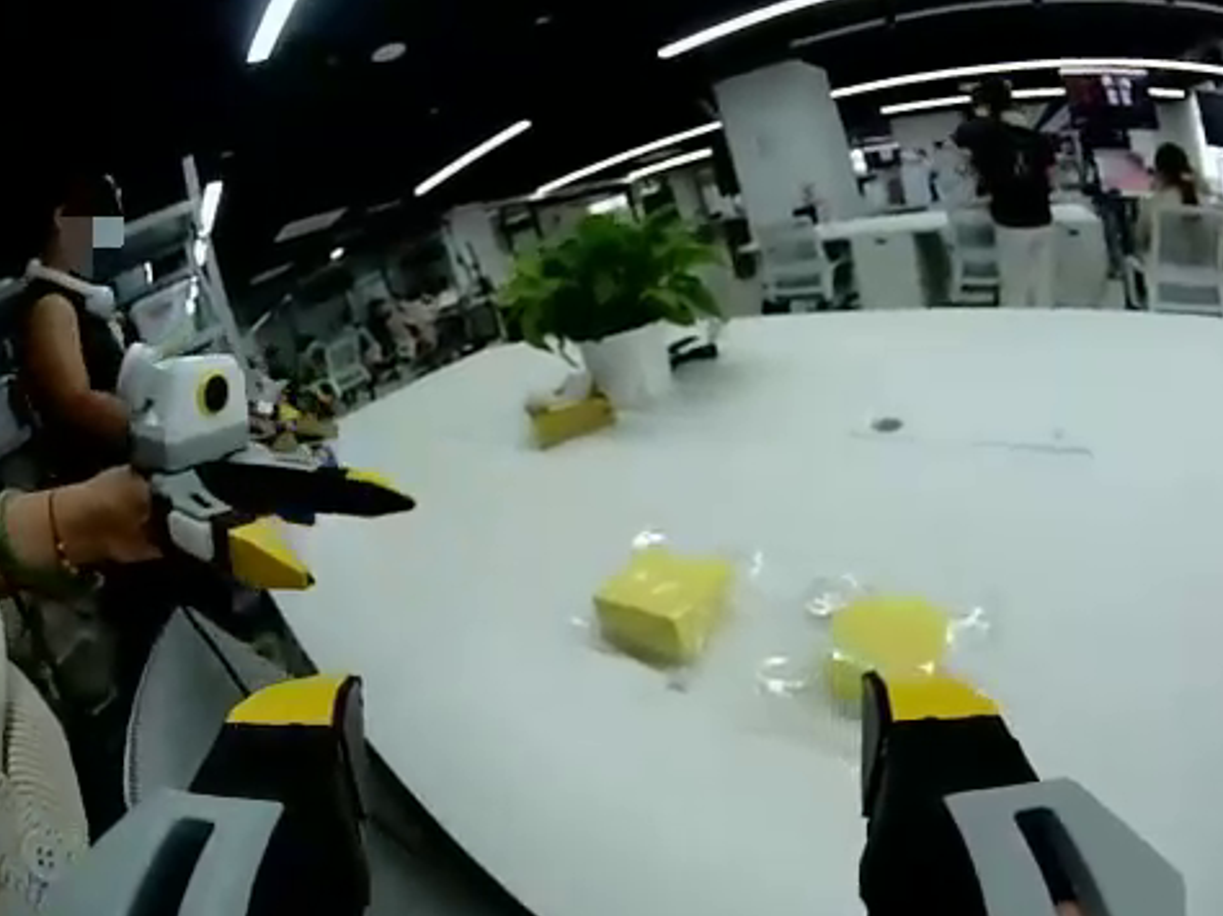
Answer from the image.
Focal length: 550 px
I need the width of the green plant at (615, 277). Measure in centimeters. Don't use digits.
Eighteen centimetres.
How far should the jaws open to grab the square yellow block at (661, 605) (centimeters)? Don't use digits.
Nine centimetres.
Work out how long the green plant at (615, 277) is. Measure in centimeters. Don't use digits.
Thirty-eight centimetres.
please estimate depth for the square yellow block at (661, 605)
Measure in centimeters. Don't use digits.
Thirty-seven centimetres.
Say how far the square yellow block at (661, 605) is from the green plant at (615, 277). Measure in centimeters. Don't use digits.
Fifty-eight centimetres.
